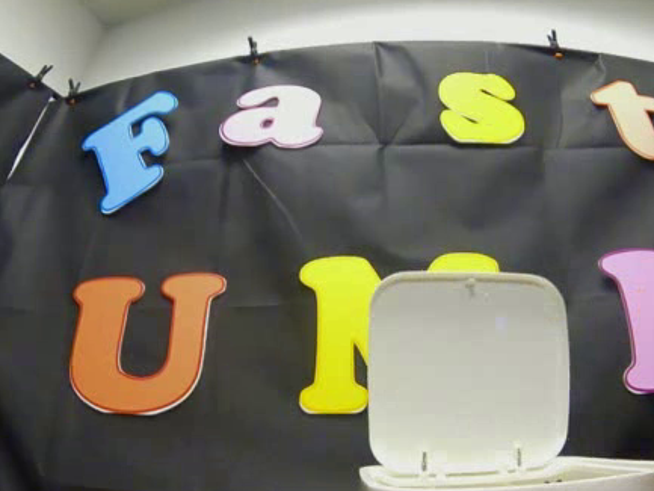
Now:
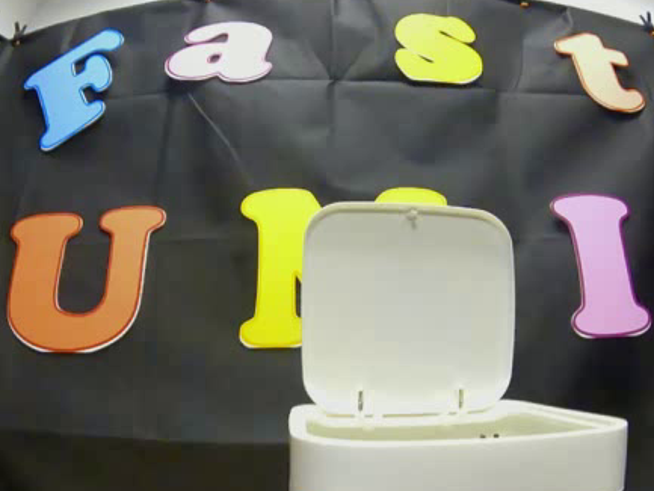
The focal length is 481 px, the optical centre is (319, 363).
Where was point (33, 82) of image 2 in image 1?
[91, 143]
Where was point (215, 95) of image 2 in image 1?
[269, 162]
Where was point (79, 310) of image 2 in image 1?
[141, 373]
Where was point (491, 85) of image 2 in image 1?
[534, 143]
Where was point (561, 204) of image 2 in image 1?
[608, 261]
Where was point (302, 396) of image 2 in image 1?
[368, 458]
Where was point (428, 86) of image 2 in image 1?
[474, 148]
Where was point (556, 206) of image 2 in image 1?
[604, 263]
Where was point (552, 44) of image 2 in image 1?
[588, 96]
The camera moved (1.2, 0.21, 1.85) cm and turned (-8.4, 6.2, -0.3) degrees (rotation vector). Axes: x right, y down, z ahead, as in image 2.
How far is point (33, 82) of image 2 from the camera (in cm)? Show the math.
Match in image 1: (91, 143)
Lens distortion: too large to triangulate
Depth ≈ 73.5 cm
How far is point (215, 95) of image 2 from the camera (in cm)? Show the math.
Match in image 1: (269, 162)
Lens distortion: too large to triangulate
Depth ≈ 76.5 cm
